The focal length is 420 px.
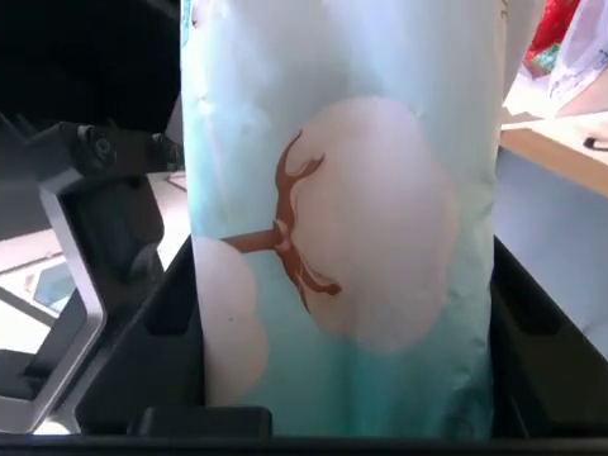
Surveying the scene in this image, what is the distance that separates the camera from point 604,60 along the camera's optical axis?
59.0cm

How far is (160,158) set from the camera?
0.23 m

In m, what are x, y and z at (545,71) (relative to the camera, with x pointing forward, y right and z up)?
(0.642, 0.379, 0.246)

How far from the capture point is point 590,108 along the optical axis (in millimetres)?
596

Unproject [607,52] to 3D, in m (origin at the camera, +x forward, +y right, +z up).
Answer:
(0.581, 0.432, 0.250)

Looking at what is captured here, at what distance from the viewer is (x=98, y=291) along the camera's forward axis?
0.20 metres

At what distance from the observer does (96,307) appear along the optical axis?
19.6 cm

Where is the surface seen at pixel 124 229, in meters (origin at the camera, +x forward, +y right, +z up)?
(0.209, -0.089, -0.001)

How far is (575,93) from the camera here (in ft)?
2.15

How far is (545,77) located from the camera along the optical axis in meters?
0.64

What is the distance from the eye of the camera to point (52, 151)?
0.17m

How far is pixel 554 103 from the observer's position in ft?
2.27
